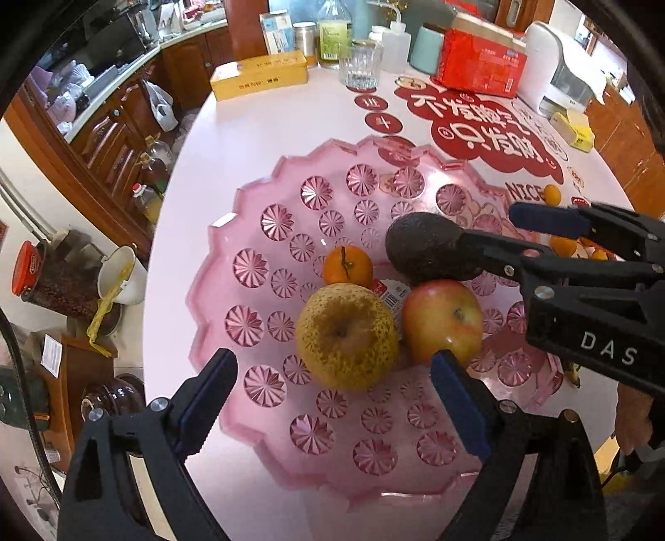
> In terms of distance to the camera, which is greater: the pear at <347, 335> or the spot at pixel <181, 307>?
spot at pixel <181, 307>
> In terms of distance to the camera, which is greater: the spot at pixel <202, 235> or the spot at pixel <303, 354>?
spot at pixel <202, 235>
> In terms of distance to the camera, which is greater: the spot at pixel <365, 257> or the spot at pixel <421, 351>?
spot at pixel <365, 257>
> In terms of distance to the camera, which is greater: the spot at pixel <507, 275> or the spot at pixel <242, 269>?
spot at pixel <242, 269>
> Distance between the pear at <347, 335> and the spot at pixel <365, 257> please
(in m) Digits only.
0.072
